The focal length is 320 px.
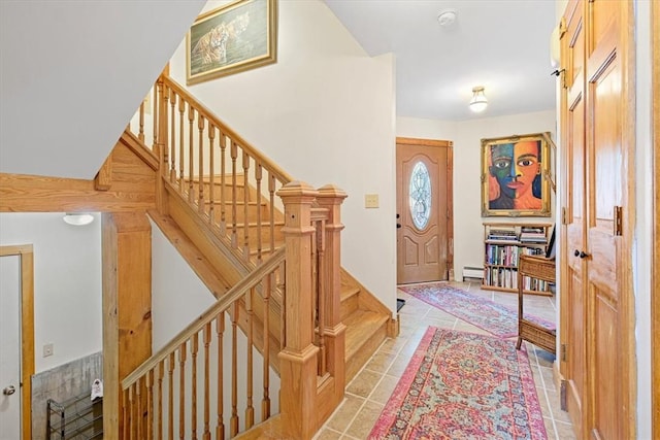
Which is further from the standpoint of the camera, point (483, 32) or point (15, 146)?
point (483, 32)

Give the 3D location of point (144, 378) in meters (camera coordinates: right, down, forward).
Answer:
(-1.28, 1.10, 2.19)

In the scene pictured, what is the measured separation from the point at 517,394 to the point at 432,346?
71cm

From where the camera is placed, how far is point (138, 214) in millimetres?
2410

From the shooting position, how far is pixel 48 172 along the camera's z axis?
1.91m

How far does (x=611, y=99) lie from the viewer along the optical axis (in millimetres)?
1025

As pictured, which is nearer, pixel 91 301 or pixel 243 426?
pixel 243 426

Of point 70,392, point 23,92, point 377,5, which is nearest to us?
point 23,92

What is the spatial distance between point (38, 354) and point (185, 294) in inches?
94.0

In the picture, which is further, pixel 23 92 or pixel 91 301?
pixel 91 301

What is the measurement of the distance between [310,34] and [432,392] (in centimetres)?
302

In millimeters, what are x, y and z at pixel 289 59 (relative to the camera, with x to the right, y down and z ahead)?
(-392, -1547, 3043)

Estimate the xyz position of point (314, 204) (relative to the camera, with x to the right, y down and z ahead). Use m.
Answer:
(-0.08, -0.08, 1.68)

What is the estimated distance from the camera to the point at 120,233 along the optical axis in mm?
2252

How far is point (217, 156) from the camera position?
3.45 m

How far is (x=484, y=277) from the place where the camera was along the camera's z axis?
4.43m

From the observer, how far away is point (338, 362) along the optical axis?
1.76 meters

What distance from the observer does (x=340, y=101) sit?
9.37ft

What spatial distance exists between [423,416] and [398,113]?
12.6 ft

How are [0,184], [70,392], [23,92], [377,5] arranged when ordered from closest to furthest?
[23,92], [0,184], [377,5], [70,392]

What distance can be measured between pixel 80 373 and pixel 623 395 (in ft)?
15.8

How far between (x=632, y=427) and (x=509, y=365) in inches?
58.9

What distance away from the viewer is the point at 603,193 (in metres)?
1.10
